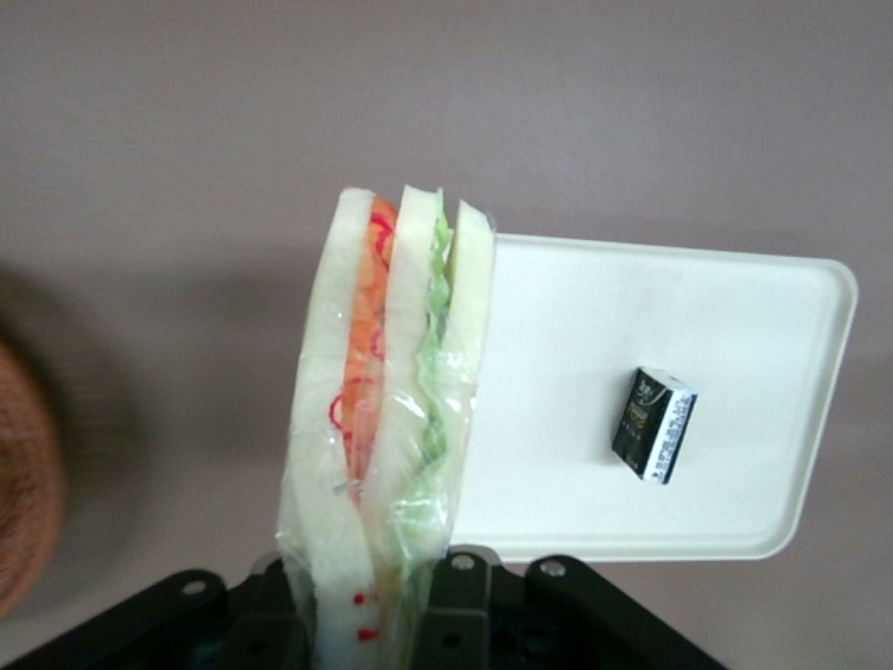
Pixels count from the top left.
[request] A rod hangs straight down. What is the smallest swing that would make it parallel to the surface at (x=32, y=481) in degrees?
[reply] Around 80°.
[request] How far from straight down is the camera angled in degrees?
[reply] Around 14°.
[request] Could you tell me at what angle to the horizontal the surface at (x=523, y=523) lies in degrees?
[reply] Around 1°.
